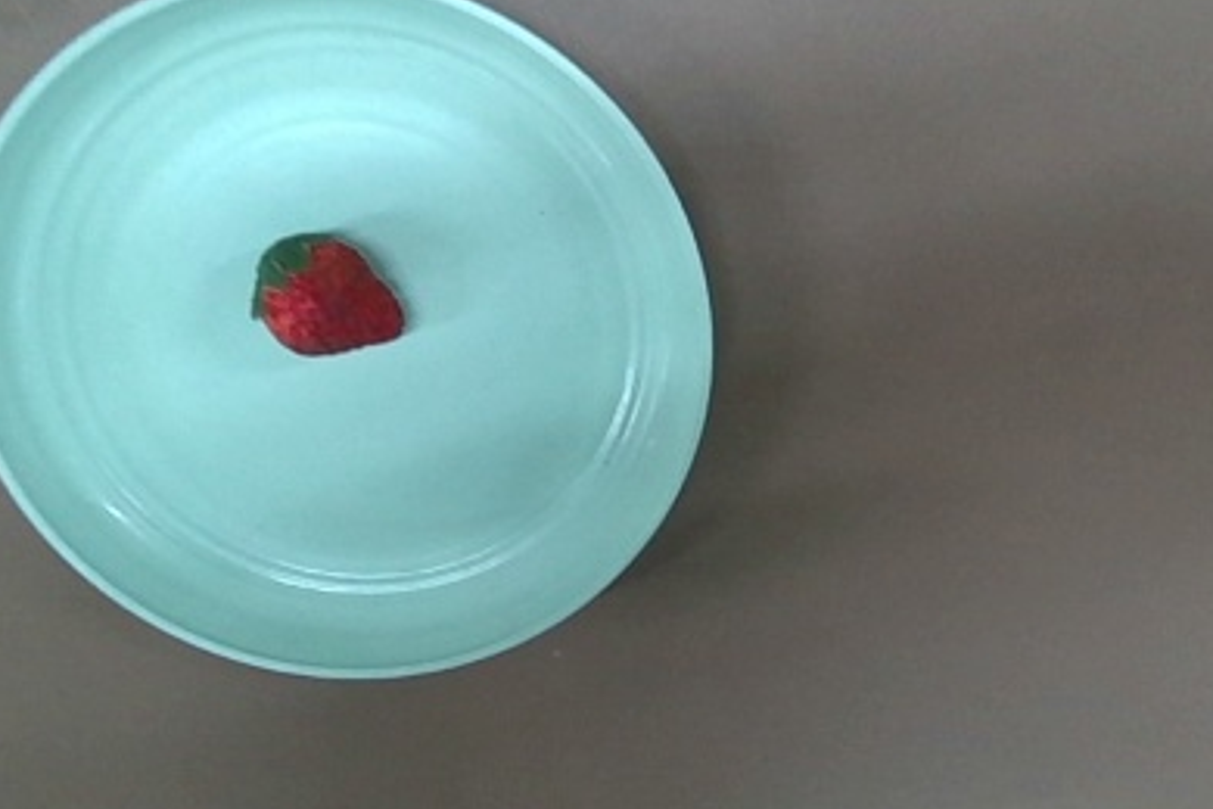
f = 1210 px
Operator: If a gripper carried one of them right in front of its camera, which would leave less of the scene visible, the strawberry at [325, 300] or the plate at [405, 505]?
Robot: the plate
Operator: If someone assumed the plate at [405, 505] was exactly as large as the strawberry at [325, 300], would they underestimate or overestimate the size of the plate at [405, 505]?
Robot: underestimate
